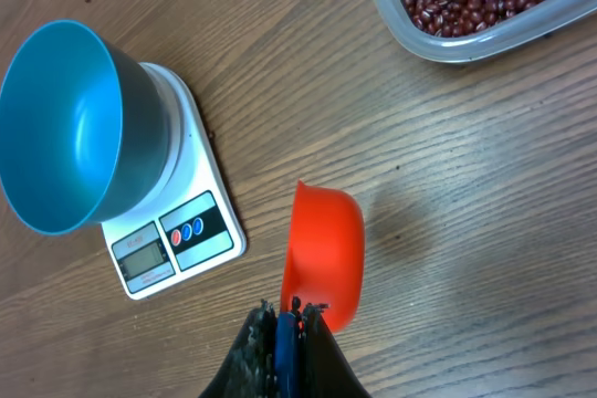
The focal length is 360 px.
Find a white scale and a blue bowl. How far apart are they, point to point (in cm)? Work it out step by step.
White scale: pixel (178, 236), depth: about 33.0 cm
Blue bowl: pixel (82, 134), depth: about 35.3 cm
Offset in the image plane: about 14.2 cm
Depth offset = 35.3 - 33.0 = 2.3 cm
Total distance = sqrt(offset in the image plane^2 + depth offset^2) = sqrt(14.2^2 + 2.3^2) = 14.4 cm
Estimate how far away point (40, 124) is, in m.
0.333
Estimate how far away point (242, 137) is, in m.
0.324
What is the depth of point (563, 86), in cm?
22.1
